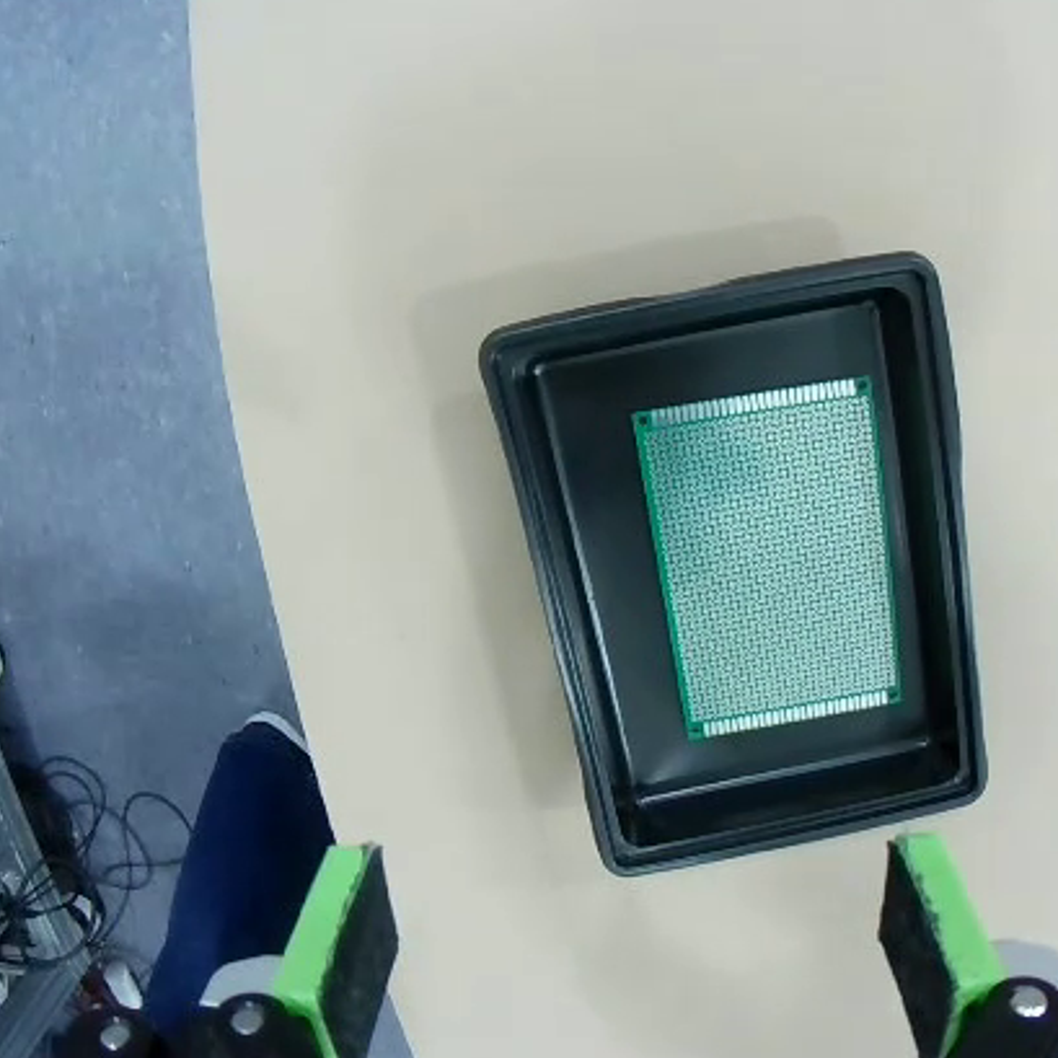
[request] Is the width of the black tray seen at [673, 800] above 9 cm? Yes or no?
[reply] yes
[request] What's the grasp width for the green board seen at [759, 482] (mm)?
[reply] 78 mm
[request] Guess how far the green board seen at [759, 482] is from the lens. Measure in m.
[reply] 0.304 m
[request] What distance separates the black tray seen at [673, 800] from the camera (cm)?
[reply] 33.5 cm
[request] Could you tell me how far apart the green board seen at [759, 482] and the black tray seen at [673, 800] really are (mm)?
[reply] 120 mm
